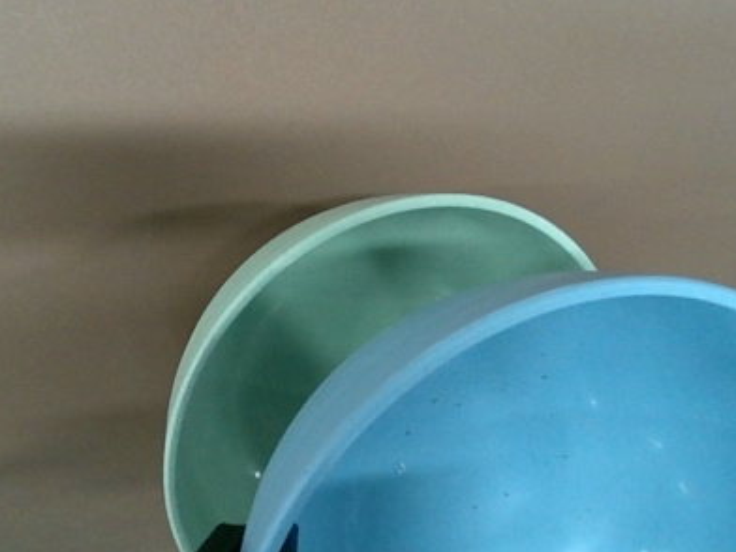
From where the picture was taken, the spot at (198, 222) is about 21.4 cm away.
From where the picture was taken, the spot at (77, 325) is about 20.8 cm away.
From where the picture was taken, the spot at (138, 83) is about 19.5 cm away.
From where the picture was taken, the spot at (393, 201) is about 20.2 cm away.
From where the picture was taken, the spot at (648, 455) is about 16.6 cm away.
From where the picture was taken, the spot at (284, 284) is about 20.9 cm away.
